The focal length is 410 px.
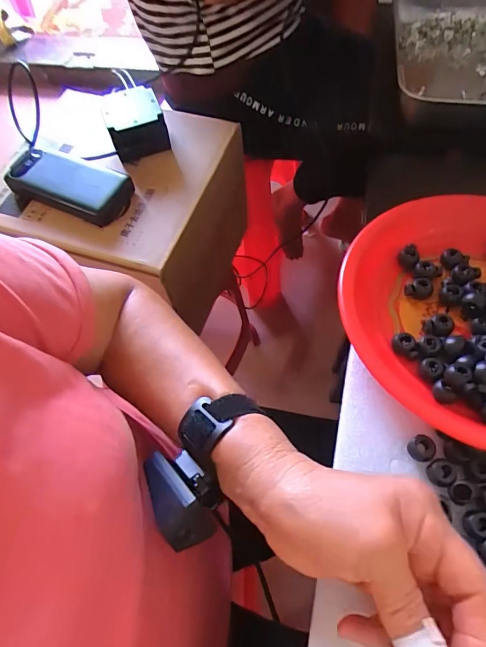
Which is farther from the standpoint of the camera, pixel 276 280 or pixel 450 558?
pixel 276 280

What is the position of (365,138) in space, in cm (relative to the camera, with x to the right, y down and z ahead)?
(22.1, -33.3, 73.6)

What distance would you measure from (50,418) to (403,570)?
0.664 feet

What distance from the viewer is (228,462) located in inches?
9.84

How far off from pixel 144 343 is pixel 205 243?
419 mm

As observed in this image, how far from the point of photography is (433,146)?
46.4 cm

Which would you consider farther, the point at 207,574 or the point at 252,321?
the point at 252,321

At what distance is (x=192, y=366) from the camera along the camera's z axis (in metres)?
0.310

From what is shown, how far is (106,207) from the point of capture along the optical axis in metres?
0.504

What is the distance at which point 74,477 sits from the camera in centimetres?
22.7

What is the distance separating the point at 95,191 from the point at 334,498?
45.6cm

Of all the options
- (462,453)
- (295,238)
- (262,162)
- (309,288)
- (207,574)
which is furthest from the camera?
(309,288)

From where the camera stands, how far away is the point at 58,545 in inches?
8.23

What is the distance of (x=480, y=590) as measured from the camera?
193 millimetres

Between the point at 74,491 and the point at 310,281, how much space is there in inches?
40.20

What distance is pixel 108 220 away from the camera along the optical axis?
0.503 metres

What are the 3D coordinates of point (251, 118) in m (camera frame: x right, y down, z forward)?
(0.015, -0.365, 0.728)

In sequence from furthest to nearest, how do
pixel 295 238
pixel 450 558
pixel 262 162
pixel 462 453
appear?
pixel 295 238 > pixel 262 162 > pixel 462 453 > pixel 450 558

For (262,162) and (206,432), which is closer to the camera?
(206,432)

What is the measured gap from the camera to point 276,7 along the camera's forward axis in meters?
0.651

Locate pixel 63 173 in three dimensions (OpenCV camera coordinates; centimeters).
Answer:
(-22.5, -18.9, 51.6)

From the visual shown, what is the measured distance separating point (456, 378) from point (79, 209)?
1.463ft

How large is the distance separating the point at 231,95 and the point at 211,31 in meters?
0.093
